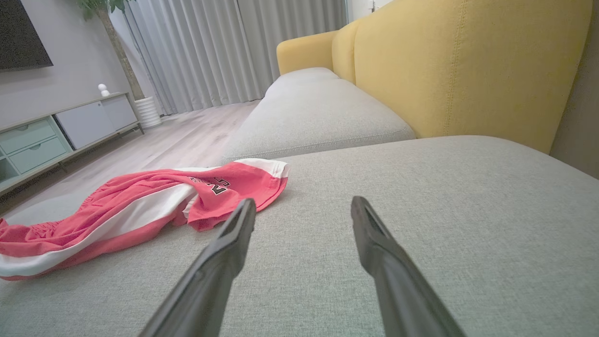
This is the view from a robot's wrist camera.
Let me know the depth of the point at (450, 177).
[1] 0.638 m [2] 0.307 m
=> [2]
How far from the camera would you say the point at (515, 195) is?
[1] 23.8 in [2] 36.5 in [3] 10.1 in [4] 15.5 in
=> [3]
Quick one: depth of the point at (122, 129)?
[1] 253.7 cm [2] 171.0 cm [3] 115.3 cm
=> [1]
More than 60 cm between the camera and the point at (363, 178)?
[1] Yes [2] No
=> [2]
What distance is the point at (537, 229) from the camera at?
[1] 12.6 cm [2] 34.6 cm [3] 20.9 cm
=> [3]
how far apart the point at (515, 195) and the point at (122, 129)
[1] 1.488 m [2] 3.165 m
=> [2]
